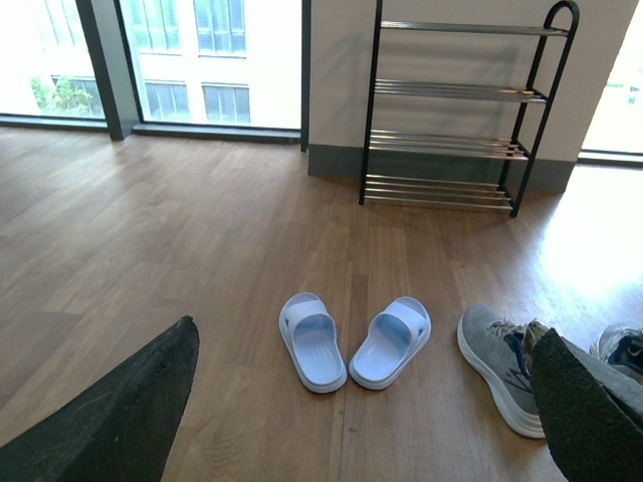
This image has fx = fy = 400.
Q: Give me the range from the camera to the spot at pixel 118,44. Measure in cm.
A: about 175.0 cm
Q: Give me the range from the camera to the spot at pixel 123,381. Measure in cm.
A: about 7.4 cm
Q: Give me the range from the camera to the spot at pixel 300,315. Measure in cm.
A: about 74.3 cm
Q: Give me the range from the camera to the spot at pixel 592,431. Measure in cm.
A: about 7.7 cm
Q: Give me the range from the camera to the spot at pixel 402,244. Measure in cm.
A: about 107.7 cm
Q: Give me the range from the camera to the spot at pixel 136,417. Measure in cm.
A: about 7.3 cm
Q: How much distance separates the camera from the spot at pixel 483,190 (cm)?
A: about 138.7 cm
